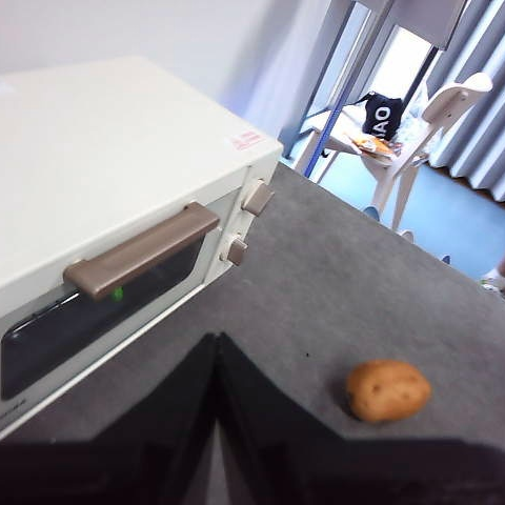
Prompt: What's the camera's distance to the brown potato? Measure in mm. Answer in a sentence.
Response: It's 486 millimeters away.

Prompt: What is the longest measurement of the brown potato? Measure in mm. Tell me briefly.
Response: About 87 millimeters.

Prompt: If you stretched a string from the oven @ x=80, y=200 straight to the chair @ x=444, y=106, how long would it be? Measure in mm. Tell me briefly.
Response: Best guess: 1607 millimeters.

Prompt: Which one is less deep in the scene, the chair or the oven? Tell me briefly.
Response: The oven, by the look of it.

